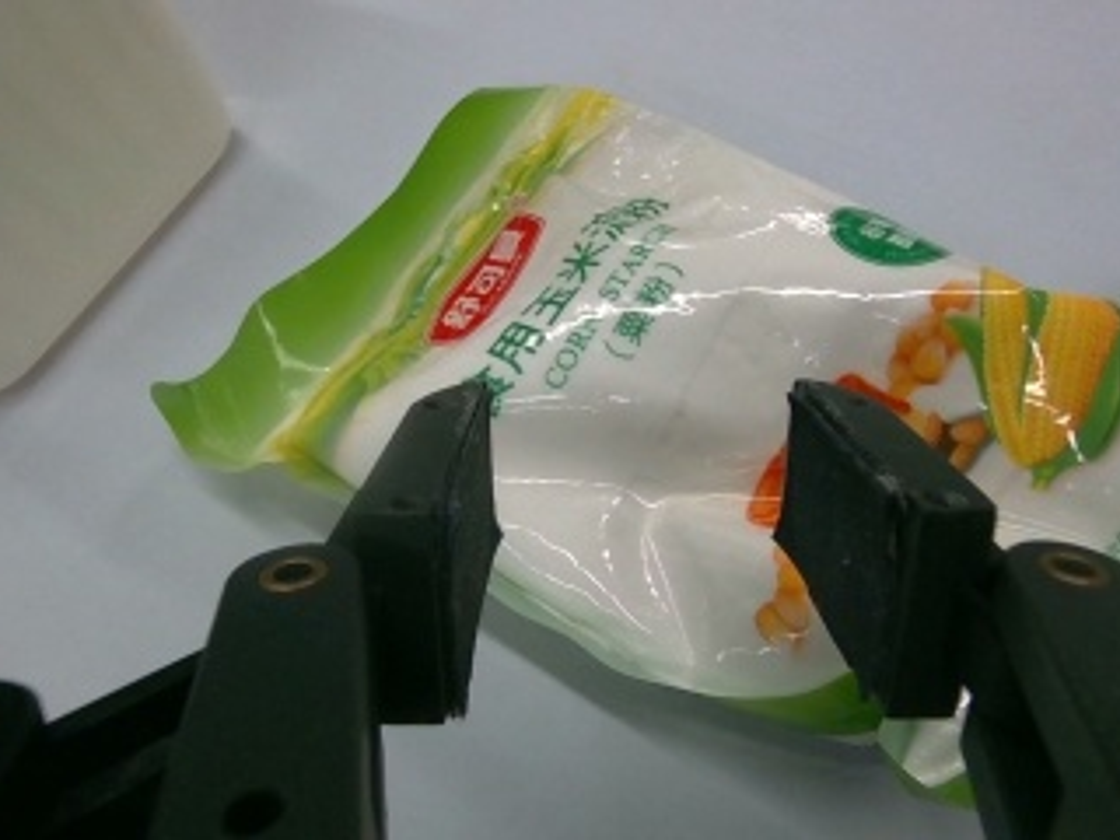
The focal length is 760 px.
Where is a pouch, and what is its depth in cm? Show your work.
Position in the image: (694, 369)
Edge pixels: (625, 673), (813, 187)
Span in pixels = sqrt((813 - 625)^2 + (673 - 187)^2) = 521 px
Physical span ≈ 10.8 cm
Depth = focal length * physical span / span in pixels = 760 * 10.8 / 521 = 15.8 cm
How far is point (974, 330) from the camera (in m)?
0.14
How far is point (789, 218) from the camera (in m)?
0.16
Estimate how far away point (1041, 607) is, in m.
0.06
